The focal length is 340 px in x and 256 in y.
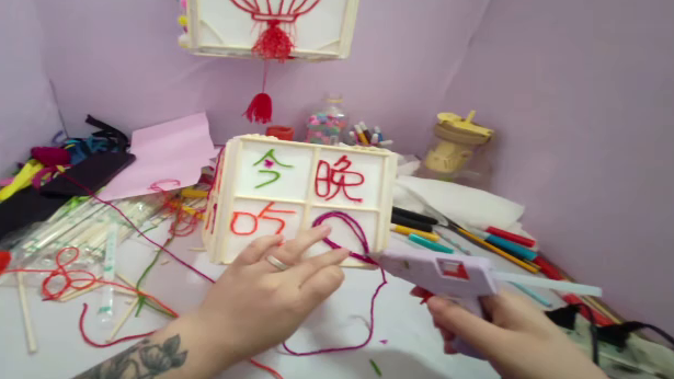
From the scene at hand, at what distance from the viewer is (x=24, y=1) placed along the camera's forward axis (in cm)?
43.5

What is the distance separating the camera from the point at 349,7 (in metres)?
0.403

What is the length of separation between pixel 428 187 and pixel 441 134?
4.84 inches

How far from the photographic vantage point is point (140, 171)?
1.692 ft

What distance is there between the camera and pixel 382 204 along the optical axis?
0.346 m

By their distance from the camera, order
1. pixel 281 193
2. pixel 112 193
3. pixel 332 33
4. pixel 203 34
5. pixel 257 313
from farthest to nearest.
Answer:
pixel 112 193 → pixel 332 33 → pixel 203 34 → pixel 281 193 → pixel 257 313

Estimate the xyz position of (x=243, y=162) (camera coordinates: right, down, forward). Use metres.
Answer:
(-0.083, -0.031, 0.296)

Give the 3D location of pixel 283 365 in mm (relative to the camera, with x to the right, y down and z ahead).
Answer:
(-50, 210, 324)

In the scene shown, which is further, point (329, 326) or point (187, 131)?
point (187, 131)

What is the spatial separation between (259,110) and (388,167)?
29.8 centimetres

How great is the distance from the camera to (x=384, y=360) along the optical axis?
0.355 m

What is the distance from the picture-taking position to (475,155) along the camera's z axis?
24.40 inches

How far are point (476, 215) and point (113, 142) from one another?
68.2 cm

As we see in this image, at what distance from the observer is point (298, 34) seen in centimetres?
39.8

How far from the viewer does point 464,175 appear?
65.1 cm

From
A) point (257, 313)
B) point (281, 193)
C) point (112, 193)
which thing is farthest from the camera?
point (112, 193)

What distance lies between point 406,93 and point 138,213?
2.038 feet

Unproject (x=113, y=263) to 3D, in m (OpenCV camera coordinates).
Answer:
(-0.251, 0.111, 0.360)

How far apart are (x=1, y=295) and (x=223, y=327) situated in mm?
271

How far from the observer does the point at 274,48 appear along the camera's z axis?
0.383m

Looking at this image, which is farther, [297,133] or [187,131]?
[297,133]

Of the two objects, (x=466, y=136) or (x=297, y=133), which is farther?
(x=297, y=133)

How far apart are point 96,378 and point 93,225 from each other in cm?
25.5
